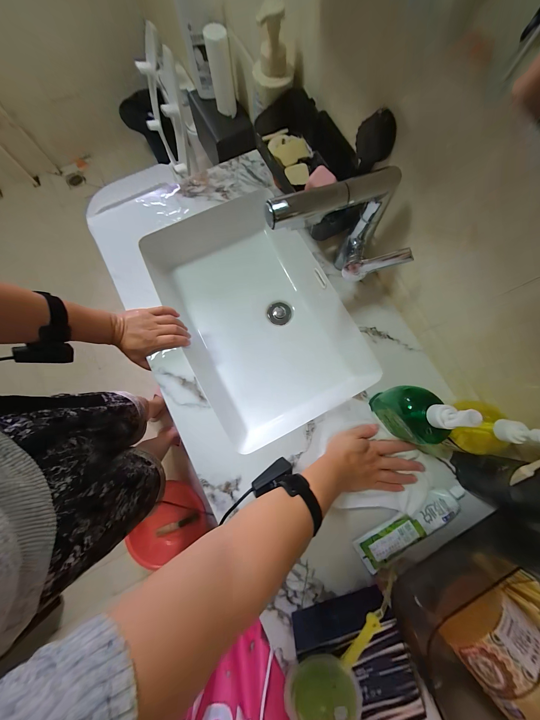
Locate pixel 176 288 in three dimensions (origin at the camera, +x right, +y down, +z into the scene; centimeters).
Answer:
(-23.7, -18.1, 58.9)

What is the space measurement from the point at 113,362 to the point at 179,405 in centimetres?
109.1

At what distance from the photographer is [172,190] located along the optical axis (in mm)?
532

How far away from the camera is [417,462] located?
1.349 feet

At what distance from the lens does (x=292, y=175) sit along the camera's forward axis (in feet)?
1.469

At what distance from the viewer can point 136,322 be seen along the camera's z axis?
44.2cm

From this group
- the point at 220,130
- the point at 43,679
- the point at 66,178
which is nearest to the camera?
the point at 43,679

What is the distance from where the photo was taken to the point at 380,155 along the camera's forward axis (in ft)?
1.173

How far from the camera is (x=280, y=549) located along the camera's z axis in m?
0.247

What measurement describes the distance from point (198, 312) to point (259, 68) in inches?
18.81

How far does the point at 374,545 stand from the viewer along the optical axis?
39.0 centimetres

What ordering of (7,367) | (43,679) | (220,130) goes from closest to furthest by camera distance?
1. (43,679)
2. (220,130)
3. (7,367)

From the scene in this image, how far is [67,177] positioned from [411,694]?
2.420 m

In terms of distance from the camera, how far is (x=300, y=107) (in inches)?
16.50

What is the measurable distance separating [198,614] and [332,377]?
0.428m

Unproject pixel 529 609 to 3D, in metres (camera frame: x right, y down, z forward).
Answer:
(0.322, 0.310, 0.288)

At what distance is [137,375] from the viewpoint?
4.408 ft

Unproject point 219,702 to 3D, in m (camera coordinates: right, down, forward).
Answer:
(-0.078, 0.526, 0.356)

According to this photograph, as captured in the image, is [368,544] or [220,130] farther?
[220,130]

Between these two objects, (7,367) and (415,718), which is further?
(7,367)

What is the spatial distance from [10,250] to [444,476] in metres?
2.465

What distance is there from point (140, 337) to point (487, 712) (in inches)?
27.64
